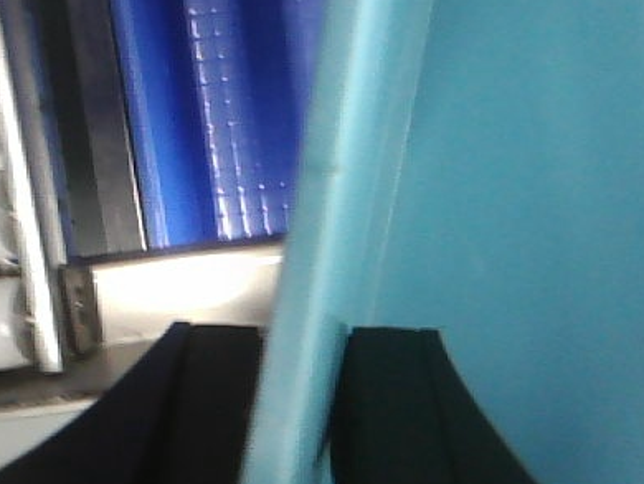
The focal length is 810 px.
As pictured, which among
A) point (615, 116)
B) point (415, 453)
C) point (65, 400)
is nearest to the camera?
point (415, 453)

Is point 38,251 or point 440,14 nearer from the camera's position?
point 440,14

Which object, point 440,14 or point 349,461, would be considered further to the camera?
point 440,14

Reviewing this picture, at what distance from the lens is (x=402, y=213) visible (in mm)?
179

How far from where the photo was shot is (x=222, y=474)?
0.09 metres

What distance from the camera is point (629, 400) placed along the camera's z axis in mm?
184

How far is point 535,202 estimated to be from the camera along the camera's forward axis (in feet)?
0.58

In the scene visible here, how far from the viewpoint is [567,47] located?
0.17m

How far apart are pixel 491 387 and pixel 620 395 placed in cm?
2.7

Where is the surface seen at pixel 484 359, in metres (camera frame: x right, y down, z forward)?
(0.036, 0.026, 0.185)

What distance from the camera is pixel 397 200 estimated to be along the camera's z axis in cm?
17.9

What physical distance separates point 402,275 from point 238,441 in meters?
0.09

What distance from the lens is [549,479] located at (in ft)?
0.61

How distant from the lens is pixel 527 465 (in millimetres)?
185

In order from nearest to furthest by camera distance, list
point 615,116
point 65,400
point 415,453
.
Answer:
point 415,453 < point 615,116 < point 65,400

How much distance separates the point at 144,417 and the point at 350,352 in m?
0.03

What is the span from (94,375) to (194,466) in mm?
201

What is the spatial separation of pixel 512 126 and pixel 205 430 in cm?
10.9

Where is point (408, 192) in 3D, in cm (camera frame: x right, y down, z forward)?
(1.9, -1.1, 17.9)

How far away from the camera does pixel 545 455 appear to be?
0.19m

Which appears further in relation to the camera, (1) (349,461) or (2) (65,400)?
(2) (65,400)

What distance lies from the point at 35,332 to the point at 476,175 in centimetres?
16.6

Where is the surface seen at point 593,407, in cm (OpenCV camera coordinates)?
(6.0, 3.6, 18.4)
